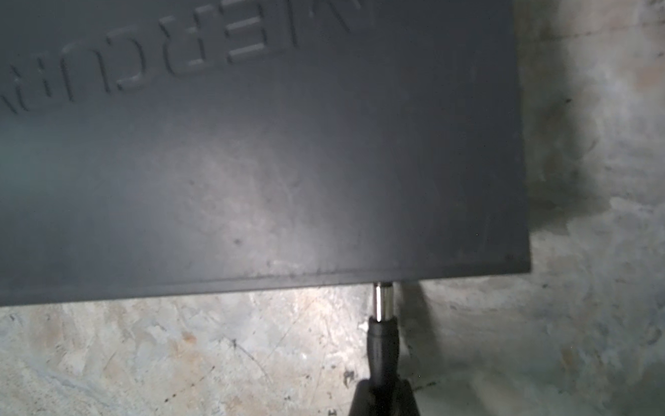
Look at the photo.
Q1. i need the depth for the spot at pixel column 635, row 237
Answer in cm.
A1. 7.2 cm

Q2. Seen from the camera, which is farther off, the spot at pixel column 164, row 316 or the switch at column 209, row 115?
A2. the spot at pixel column 164, row 316

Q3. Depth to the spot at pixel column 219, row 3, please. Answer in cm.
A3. 7.3 cm

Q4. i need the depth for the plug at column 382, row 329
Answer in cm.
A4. 8.7 cm

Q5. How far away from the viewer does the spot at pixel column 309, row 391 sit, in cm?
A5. 11.3 cm

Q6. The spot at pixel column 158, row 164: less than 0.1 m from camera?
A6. yep

